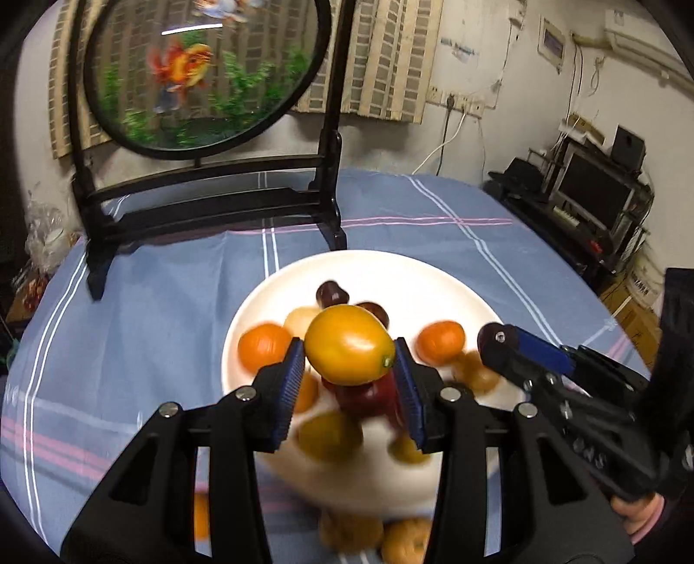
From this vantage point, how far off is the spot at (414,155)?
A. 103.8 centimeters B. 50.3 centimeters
A. 103.8 centimeters
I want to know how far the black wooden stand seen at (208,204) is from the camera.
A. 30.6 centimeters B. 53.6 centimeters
A. 30.6 centimeters
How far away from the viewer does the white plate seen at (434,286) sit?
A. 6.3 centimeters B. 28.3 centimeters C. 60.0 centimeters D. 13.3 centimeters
B. 28.3 centimeters
